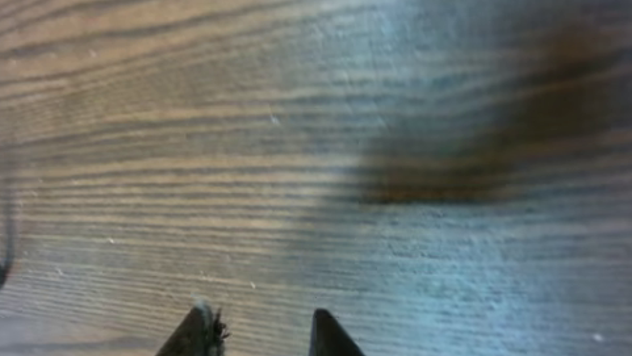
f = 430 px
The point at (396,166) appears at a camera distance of eleven centimetres.
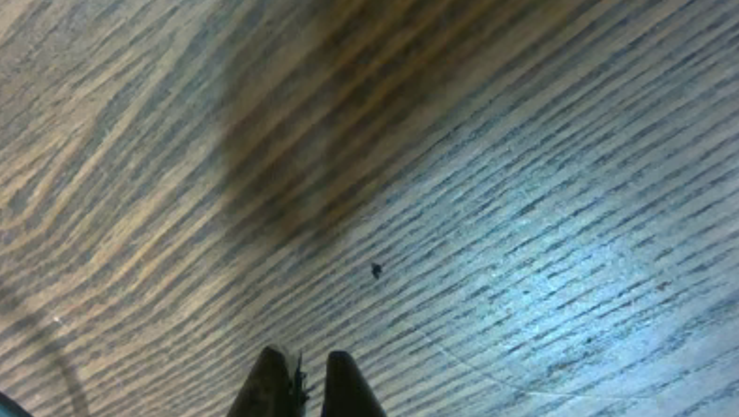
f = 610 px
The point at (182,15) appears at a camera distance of ten centimetres.
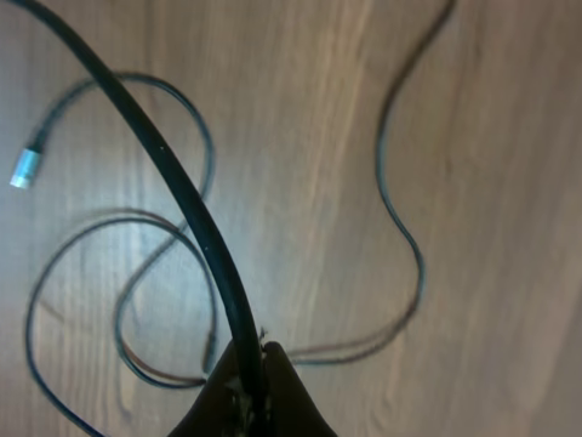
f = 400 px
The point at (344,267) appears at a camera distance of thirty-nine centimetres.
